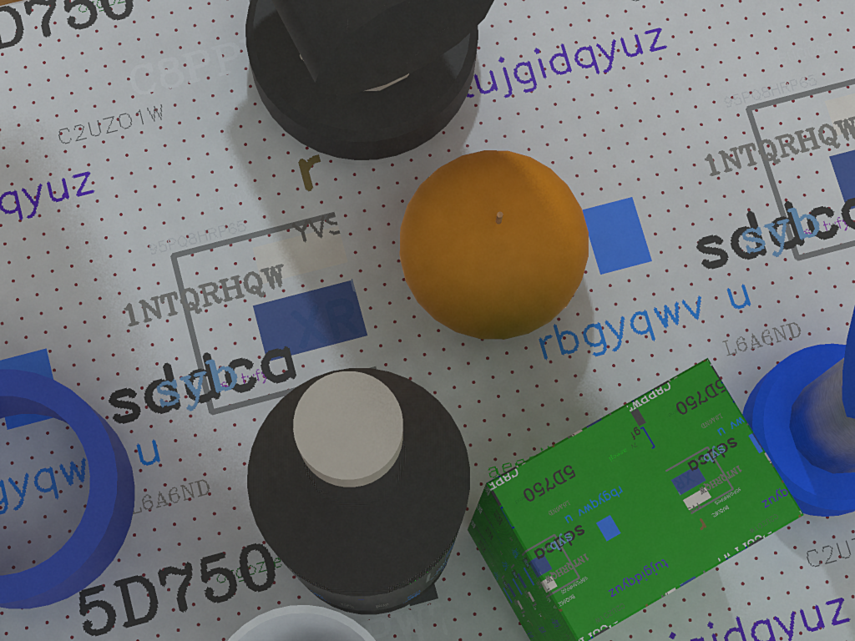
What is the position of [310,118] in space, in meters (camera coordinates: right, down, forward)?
(-0.053, -0.091, 0.756)

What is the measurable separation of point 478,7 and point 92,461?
24.9 cm

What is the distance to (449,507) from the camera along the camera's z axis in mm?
556

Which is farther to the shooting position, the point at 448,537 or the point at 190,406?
the point at 190,406

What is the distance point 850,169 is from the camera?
791 millimetres

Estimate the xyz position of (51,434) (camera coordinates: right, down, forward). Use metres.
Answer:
(-0.170, 0.052, 0.759)

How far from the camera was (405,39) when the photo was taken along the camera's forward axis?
676 millimetres

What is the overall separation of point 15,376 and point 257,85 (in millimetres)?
174

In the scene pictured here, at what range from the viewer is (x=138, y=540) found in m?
0.749

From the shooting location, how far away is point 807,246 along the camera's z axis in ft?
2.568

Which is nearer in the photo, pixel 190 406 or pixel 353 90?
pixel 353 90

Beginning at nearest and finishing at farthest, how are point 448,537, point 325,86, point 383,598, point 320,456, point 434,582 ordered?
point 320,456 → point 448,537 → point 383,598 → point 325,86 → point 434,582

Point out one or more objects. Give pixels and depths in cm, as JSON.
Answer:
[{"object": "box", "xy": [629, 508], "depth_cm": 58.0}]

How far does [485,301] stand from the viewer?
2.324 ft

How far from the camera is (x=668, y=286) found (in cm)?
77.8

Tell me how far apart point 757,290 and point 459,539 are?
0.180 metres

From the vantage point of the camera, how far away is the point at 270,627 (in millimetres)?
650

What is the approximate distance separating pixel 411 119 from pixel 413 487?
270 millimetres
